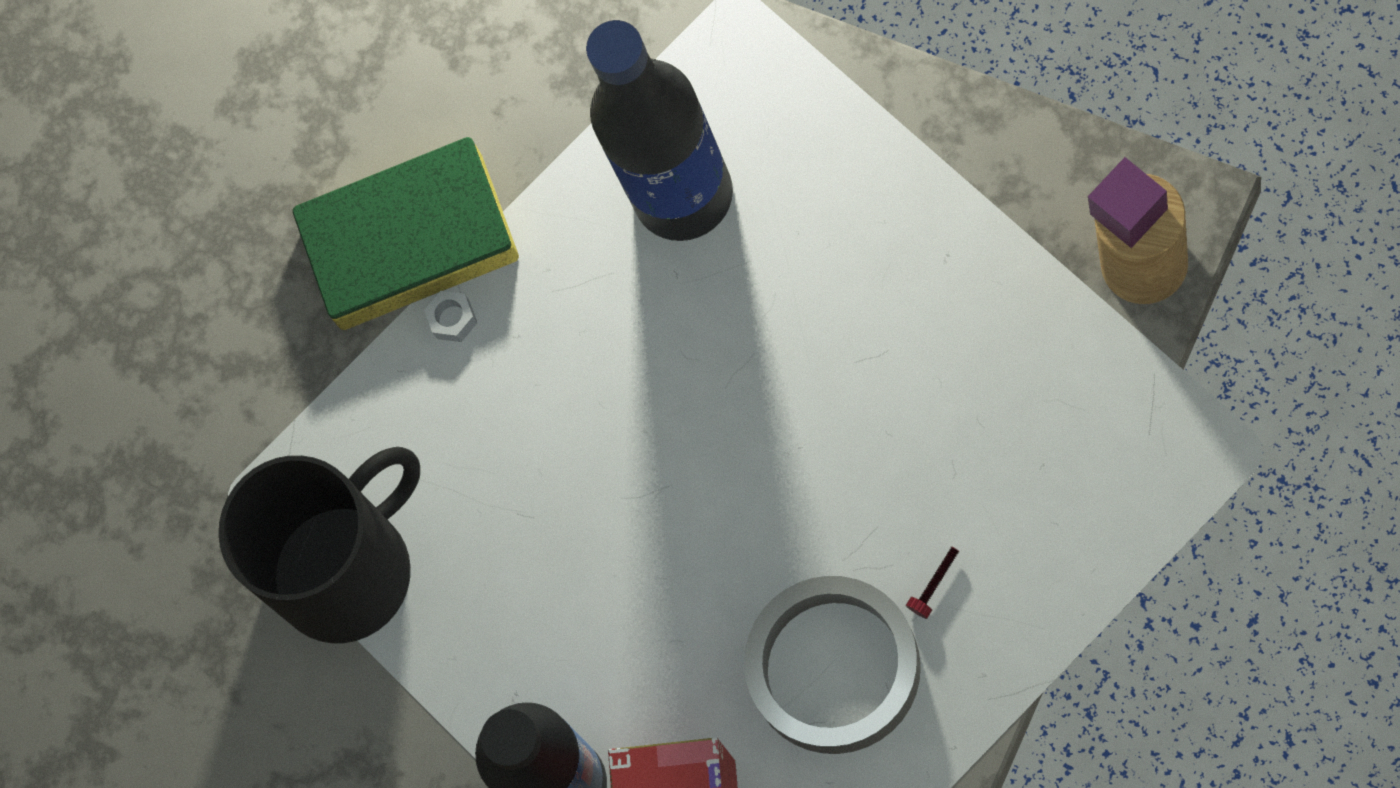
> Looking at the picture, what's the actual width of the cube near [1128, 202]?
Approx. 0.04 m.
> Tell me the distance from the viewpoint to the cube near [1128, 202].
Approx. 1.90 m.
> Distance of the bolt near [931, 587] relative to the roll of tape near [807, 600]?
Approx. 0.07 m.
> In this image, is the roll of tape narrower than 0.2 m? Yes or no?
Yes.
